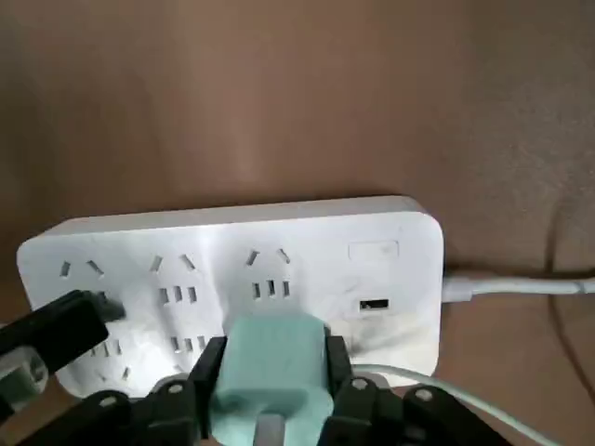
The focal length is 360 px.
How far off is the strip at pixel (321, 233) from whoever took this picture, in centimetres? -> 14.7 centimetres
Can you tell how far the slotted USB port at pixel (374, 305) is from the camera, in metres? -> 0.156 metres
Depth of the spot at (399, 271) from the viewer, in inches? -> 5.9 inches
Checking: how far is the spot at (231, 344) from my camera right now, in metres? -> 0.142 metres
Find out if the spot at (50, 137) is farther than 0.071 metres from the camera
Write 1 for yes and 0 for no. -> 1
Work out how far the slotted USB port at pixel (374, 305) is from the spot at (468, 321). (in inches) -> 2.7 inches
